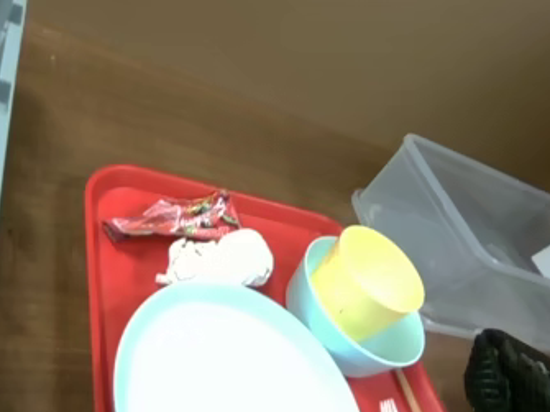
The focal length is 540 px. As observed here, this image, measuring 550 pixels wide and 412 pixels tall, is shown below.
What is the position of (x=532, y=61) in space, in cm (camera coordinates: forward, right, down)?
(77.7, 35.5, -20.2)

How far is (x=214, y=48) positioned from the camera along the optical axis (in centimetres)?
61.5

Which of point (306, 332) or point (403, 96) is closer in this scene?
point (306, 332)

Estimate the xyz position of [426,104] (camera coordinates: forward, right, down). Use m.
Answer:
(0.785, 0.212, -0.146)

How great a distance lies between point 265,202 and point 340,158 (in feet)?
0.776

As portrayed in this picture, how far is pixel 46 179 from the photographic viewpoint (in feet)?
1.282

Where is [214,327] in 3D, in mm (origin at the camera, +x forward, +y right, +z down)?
(384, -44, 86)

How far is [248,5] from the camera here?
0.585 m

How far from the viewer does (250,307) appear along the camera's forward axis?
0.405 meters

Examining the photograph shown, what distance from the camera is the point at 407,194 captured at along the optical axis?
0.584m

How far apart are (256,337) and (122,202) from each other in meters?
0.147

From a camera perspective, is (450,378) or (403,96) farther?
(403,96)

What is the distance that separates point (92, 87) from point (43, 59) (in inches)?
2.13

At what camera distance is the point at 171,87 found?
1.933 feet

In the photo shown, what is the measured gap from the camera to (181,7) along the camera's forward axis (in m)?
0.562

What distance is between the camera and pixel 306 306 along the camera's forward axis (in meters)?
0.415

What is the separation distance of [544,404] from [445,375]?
0.482m

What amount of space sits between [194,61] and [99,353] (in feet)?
1.332

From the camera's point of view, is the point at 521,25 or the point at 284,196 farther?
the point at 521,25

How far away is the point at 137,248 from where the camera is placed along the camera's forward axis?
1.294ft

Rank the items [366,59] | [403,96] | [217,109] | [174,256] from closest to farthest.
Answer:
[174,256], [217,109], [366,59], [403,96]

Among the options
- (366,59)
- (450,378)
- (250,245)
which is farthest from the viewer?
(366,59)

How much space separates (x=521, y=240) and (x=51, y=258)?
2.203ft
